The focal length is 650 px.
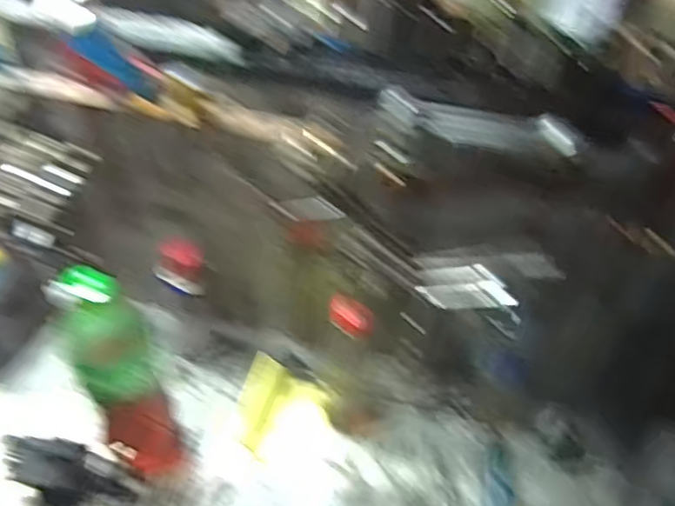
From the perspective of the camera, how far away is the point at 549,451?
2.412ft

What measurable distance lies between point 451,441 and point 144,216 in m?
0.456

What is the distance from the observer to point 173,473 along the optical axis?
0.706 m

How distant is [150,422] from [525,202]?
1.564 ft

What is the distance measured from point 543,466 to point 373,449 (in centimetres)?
19.2

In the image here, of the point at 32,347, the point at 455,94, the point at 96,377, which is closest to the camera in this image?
the point at 455,94

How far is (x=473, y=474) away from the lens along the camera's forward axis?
0.731 meters

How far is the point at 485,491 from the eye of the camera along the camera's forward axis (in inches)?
28.03

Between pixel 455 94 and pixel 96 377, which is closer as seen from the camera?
pixel 455 94

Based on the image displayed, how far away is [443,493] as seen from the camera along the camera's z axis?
69.8 cm

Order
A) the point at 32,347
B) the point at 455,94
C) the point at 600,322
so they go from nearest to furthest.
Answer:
the point at 455,94
the point at 600,322
the point at 32,347

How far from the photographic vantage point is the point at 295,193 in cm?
65.0

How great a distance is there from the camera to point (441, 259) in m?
0.634

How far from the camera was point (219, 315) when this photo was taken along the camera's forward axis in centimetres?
84.1

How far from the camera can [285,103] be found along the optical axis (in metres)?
0.588

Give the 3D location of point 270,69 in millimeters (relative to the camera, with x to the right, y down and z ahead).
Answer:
(-59, -163, 573)

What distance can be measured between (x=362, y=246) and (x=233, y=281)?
0.256 m

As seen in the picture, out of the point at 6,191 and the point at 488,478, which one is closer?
the point at 6,191

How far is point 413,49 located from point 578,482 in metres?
0.506

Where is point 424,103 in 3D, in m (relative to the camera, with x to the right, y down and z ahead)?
(0.074, -0.126, 0.546)

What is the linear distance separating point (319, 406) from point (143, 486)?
8.43 inches

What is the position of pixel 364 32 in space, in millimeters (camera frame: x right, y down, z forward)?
(22, -181, 530)

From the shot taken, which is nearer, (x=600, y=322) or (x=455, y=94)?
(x=455, y=94)
